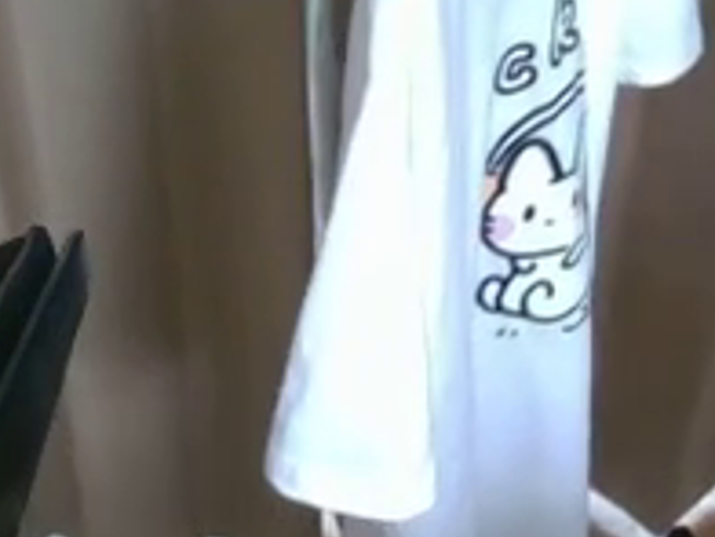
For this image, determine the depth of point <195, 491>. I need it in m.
~1.344 metres
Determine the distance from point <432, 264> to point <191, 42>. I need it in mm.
~472 millimetres
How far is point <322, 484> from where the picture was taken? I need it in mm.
~569 millimetres
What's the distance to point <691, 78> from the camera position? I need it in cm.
~103.9 centimetres
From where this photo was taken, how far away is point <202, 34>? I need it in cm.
~93.6 centimetres
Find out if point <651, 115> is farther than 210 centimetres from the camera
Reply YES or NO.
NO
